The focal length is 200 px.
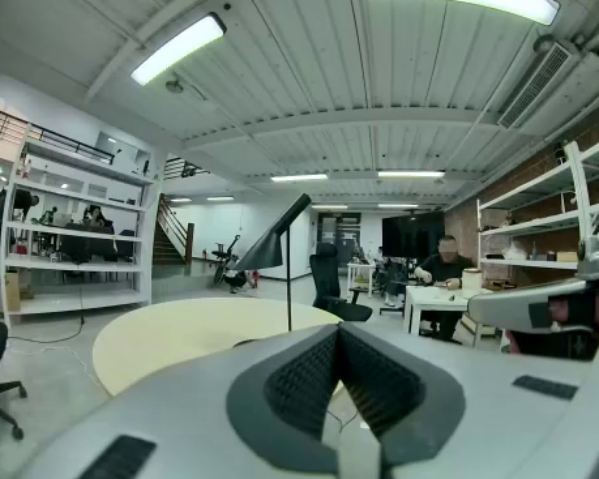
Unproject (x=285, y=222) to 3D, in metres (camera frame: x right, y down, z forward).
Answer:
(-0.047, -0.054, 0.641)

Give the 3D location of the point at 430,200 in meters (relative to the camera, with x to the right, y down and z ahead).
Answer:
(3.799, -1.137, 4.916)

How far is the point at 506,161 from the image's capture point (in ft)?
7.28

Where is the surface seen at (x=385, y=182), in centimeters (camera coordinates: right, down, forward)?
(221.6, -150.6, 467.4)

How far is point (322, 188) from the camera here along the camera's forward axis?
547.9cm

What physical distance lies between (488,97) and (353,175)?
127.25 inches

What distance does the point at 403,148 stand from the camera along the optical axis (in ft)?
9.81

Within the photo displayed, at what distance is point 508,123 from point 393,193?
3.90 meters

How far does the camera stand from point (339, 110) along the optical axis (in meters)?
2.32

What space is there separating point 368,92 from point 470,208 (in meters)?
4.41

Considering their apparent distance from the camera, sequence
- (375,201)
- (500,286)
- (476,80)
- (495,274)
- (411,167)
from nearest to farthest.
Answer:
(476,80) → (500,286) → (495,274) → (411,167) → (375,201)

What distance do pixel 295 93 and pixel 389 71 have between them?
1.16m

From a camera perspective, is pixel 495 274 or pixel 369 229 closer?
pixel 495 274

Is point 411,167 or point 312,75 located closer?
point 312,75

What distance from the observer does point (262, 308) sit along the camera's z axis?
1206mm

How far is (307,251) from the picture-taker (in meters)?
6.18

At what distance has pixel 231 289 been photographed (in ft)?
15.49

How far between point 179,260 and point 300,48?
6273 millimetres

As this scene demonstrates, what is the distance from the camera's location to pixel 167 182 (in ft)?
21.43

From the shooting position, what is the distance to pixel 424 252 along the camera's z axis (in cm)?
256.6

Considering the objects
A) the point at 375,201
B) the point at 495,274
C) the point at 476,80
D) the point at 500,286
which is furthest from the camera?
the point at 375,201

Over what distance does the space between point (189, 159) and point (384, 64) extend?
152.22 inches

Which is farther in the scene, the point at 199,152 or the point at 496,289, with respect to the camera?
the point at 199,152
